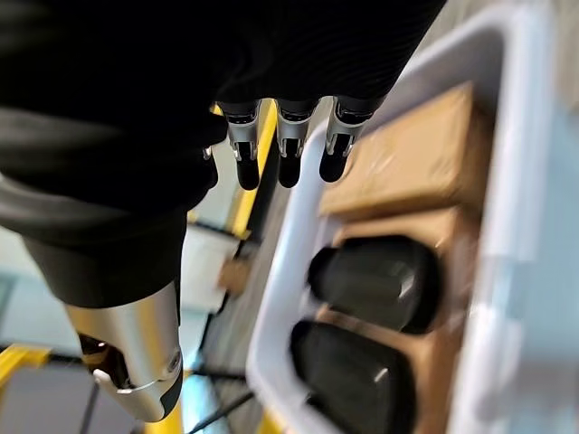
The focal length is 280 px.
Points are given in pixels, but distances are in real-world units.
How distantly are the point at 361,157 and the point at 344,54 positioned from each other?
39.3cm

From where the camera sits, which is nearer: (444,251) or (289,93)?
(289,93)

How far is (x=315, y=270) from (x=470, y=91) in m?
0.31

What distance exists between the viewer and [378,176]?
15.41 inches

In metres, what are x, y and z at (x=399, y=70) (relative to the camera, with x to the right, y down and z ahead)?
(0.032, -0.042, 0.074)

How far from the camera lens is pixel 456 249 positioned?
297 millimetres

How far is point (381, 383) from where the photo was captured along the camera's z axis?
30.5 centimetres

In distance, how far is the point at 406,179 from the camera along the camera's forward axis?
345 mm

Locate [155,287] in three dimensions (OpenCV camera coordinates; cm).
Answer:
(-2.8, 1.3, 6.6)

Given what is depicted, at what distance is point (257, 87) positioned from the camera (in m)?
0.07

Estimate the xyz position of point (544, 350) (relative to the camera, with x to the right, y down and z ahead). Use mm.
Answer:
(209, 93, 220)

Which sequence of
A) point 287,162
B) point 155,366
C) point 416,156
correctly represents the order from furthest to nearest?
1. point 416,156
2. point 287,162
3. point 155,366

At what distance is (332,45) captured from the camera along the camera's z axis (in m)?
0.06

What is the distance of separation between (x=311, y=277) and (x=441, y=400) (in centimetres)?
24.5

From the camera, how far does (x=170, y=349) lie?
0.08 m

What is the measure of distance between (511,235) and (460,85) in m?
0.21

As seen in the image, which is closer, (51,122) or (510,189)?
(51,122)

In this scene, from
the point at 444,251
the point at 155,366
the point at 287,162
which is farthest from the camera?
the point at 444,251

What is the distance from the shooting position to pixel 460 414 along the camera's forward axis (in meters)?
0.20

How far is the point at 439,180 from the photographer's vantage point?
306 millimetres

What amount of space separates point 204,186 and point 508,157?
0.25 meters

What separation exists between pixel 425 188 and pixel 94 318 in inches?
13.16

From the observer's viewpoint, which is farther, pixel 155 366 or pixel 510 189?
pixel 510 189
